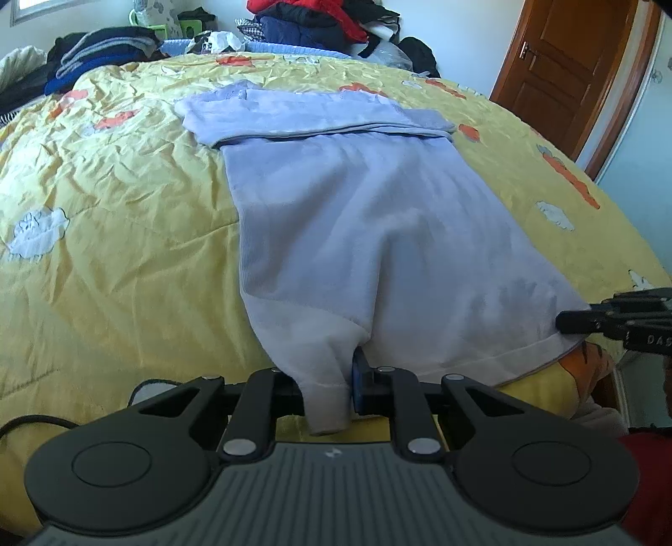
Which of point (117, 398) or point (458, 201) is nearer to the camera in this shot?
point (117, 398)

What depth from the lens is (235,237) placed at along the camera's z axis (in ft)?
0.692

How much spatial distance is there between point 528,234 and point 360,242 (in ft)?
0.723

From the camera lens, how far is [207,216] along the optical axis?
0.719 ft

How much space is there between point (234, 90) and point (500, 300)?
1.414 feet

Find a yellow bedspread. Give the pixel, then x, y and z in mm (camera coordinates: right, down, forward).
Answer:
[117,201], at (-178, -65, 211)

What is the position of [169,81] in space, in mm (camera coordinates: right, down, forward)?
(-284, -348, 416)

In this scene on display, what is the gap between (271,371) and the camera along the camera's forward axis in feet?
0.322

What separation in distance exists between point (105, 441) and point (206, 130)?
1.029 feet

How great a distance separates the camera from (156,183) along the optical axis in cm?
23.4

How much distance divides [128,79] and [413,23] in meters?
2.076

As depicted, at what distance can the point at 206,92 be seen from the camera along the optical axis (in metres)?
0.373

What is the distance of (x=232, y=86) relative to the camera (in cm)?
39.3

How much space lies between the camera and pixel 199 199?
0.230 meters

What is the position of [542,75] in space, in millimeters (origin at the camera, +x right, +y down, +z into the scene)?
(1562, -1513, 1557)

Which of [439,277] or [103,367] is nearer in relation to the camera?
[103,367]

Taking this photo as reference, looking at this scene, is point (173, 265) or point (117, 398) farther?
point (173, 265)

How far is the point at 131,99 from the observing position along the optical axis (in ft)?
1.189
